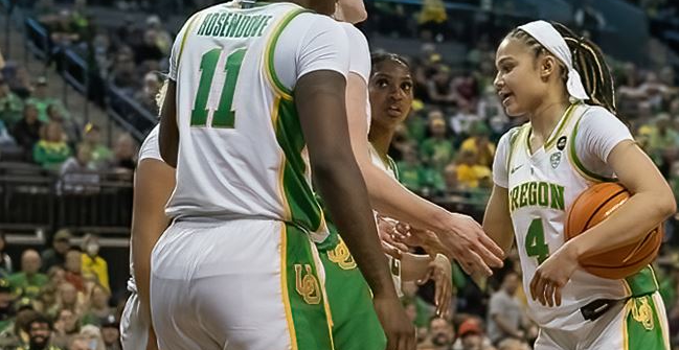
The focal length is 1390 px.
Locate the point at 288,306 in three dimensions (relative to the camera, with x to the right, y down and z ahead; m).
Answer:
(-0.10, 0.26, 2.79)

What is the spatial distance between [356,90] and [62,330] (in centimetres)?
613

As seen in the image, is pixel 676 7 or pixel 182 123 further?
pixel 676 7

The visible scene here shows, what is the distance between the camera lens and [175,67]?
3105mm

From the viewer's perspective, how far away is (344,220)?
2733 mm

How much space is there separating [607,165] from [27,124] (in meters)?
8.36

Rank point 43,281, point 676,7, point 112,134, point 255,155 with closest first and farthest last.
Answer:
point 255,155, point 43,281, point 112,134, point 676,7

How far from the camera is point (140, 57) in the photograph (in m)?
14.4

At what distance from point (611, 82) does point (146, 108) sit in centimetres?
915

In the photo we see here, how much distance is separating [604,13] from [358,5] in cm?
1415

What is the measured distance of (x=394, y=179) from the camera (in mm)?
3543

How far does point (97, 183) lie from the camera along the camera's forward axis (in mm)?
11244

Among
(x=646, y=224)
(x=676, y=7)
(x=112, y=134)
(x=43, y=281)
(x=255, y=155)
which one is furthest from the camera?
(x=676, y=7)

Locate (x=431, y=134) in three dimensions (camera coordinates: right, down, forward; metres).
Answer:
(0.93, -0.41, 14.09)

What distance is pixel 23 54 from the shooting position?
13.1m

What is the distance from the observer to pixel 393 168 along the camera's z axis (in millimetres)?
4514

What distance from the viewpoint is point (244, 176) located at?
113 inches

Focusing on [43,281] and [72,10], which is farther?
[72,10]

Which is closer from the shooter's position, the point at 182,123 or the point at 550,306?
the point at 182,123

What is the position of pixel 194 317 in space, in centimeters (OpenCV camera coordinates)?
(-30, 29, 282)

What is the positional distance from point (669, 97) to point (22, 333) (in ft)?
28.5

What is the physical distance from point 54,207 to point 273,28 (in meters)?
8.36

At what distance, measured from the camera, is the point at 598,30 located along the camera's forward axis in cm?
1719
